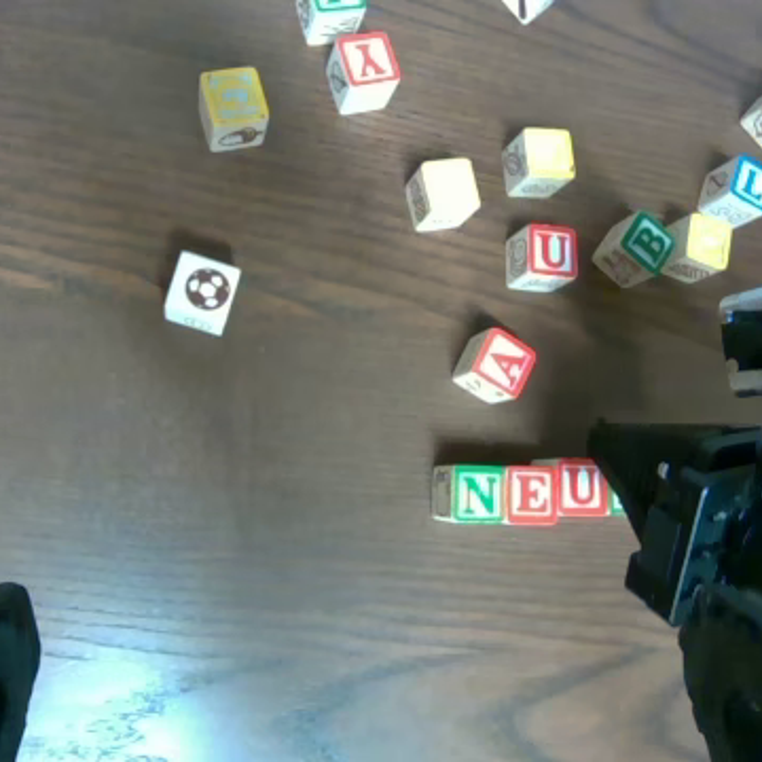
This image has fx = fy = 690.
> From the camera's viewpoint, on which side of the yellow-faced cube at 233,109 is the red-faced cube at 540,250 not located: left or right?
left
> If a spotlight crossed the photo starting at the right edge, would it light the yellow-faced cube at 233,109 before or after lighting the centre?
after
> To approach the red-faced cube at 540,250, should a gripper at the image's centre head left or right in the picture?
right
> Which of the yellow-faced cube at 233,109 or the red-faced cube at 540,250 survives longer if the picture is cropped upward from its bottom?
the yellow-faced cube
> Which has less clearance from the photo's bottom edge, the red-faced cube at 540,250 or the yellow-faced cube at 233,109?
the red-faced cube
